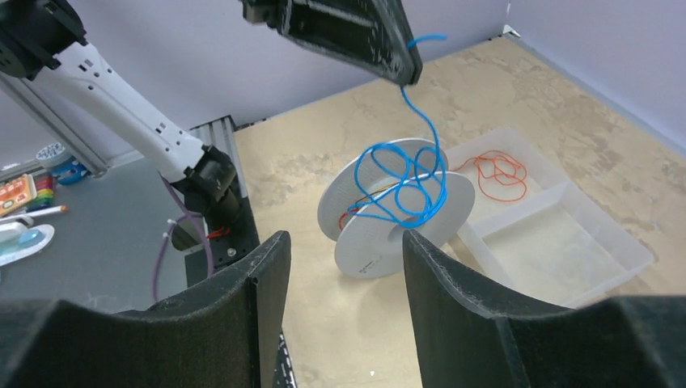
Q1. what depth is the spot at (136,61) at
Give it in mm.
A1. Its depth is about 672 mm.

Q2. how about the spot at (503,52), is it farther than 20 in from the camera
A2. Yes

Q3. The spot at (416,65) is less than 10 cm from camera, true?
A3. No

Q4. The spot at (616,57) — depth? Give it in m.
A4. I'd estimate 0.656 m.

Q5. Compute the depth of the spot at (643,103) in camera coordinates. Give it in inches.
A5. Roughly 25.2 in from the viewpoint.

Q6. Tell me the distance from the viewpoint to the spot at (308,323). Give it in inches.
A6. Around 19.8 in.

